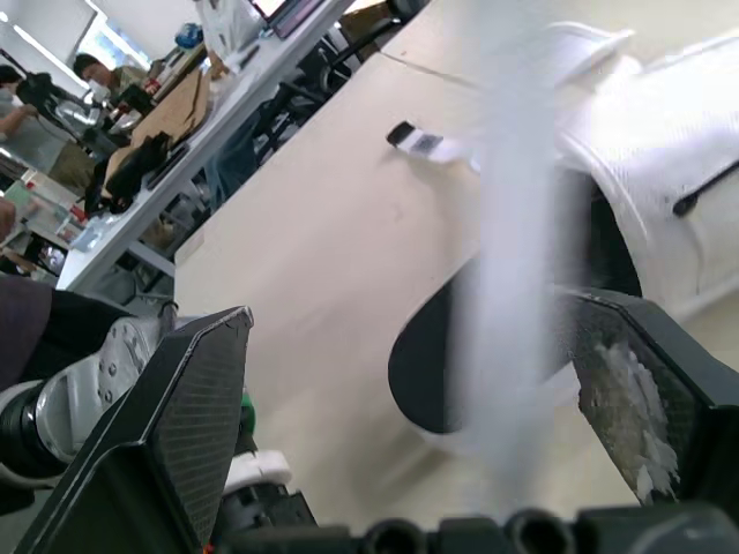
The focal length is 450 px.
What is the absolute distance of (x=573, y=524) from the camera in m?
0.050

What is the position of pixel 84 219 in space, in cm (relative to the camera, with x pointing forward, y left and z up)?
(127.7, 82.0, 17.7)

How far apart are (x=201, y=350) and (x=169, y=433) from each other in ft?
0.054

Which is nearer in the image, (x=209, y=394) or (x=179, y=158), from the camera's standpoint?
(x=209, y=394)

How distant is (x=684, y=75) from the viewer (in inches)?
7.03

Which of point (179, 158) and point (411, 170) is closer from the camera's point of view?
point (411, 170)

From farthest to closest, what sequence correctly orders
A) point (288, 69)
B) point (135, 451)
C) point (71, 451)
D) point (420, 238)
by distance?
point (288, 69) → point (420, 238) → point (71, 451) → point (135, 451)

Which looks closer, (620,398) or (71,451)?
(620,398)

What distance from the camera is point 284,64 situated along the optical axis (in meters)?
1.048

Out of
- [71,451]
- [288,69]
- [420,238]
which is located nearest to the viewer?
[71,451]

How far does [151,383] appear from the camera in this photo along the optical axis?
6.8 cm

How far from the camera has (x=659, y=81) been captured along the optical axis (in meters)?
0.183

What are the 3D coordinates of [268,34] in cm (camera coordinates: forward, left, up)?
(123.6, 28.4, 68.7)

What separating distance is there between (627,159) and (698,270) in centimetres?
4.7

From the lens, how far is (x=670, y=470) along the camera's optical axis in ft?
0.214

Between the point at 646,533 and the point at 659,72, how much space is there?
207 millimetres

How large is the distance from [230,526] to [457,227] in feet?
0.698

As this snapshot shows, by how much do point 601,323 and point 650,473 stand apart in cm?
2.5

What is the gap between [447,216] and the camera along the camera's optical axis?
310mm

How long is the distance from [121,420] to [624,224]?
16.1 centimetres

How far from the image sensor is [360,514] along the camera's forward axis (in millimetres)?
221

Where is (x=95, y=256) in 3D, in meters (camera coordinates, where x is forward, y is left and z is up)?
(1.088, 0.672, 0.061)

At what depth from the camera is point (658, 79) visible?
0.608ft
